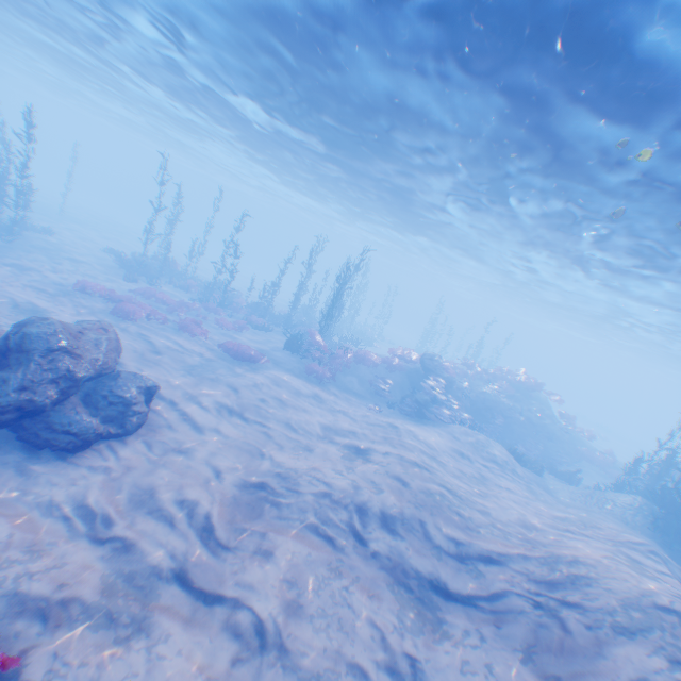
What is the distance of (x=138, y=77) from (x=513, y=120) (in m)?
25.4

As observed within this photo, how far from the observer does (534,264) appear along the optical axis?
26.9 meters

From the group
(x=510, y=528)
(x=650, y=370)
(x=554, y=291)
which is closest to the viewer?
(x=510, y=528)

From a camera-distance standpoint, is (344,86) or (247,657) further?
(344,86)

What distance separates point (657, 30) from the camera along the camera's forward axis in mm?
6426

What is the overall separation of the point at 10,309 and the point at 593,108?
20232mm

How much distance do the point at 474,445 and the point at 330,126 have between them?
17.5m

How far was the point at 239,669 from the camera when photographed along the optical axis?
196 inches

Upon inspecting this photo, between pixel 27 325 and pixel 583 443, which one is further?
pixel 583 443

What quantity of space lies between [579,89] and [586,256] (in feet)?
47.6

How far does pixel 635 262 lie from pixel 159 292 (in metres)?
28.5

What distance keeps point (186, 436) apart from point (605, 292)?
30091 millimetres

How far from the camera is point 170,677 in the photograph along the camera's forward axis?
15.4ft

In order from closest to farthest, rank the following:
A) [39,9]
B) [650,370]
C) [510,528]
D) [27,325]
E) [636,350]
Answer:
1. [27,325]
2. [510,528]
3. [39,9]
4. [636,350]
5. [650,370]

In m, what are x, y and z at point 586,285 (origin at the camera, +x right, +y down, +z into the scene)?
(19.15, -4.26, 26.47)

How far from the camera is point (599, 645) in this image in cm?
577

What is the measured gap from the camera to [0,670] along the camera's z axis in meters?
4.25

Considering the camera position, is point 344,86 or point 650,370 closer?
point 344,86

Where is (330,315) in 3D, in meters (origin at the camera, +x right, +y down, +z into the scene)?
(-0.66, -1.64, 22.31)

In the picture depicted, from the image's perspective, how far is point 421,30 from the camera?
882 cm

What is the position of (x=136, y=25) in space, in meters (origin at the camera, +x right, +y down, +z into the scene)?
(-9.32, -14.43, 15.57)

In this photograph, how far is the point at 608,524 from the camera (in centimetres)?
1216

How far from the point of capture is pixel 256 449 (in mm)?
10695
